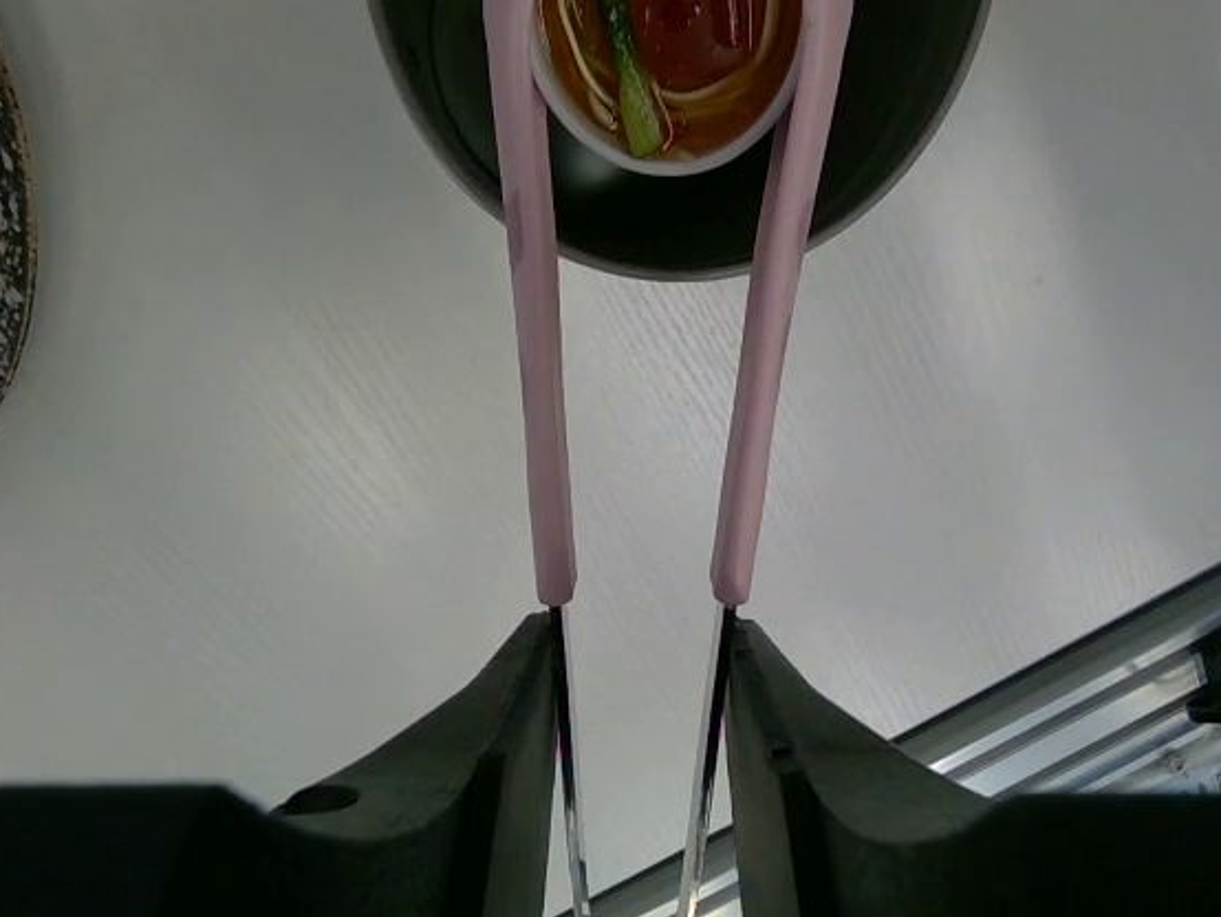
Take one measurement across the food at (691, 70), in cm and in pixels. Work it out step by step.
Physical size ≈ 3.0 cm
Opposite edges: (556, 70), (787, 70)
Size in the image = 787 - 556 = 231 px
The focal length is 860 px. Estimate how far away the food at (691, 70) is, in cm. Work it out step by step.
Distance from the camera = focal length × physical size / size in the image = 860 × 3.0 / 231 = 11.2 cm
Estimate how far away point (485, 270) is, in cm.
29.5
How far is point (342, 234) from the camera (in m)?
0.283
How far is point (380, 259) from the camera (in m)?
0.287
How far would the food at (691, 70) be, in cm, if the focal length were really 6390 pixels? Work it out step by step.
Distance from the camera = focal length × physical size / size in the image = 6390 × 3.0 / 231 = 83.0 cm
